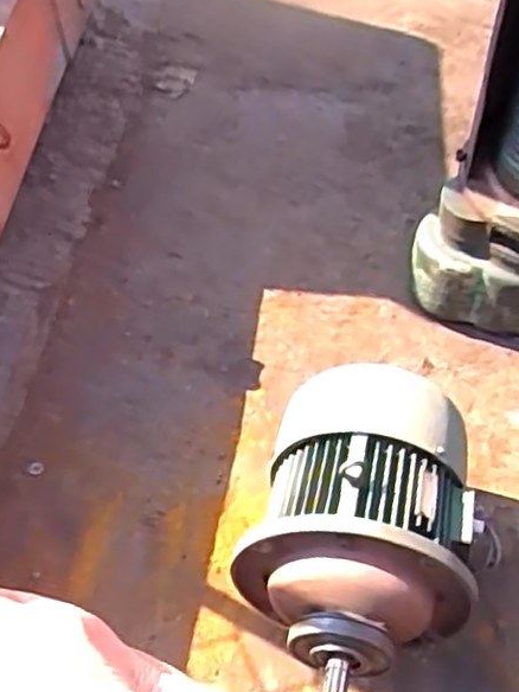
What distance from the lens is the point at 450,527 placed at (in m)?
1.137

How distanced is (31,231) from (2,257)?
8.7 cm

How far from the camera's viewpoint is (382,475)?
3.679ft

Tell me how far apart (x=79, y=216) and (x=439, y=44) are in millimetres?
1137

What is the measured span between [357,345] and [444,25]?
3.722ft

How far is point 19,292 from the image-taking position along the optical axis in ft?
5.587

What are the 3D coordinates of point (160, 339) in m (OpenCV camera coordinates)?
(-0.212, -0.006, 1.672)

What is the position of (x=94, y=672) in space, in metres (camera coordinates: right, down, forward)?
(-0.033, 0.066, 0.149)

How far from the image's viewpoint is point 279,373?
162.0 centimetres

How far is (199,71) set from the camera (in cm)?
211.7

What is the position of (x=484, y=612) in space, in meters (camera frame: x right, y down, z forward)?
(0.386, 0.460, 1.277)

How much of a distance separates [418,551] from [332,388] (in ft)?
1.095

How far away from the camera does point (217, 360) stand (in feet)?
5.424

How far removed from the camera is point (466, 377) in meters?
1.612

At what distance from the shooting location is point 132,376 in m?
1.630

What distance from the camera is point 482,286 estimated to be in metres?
1.573
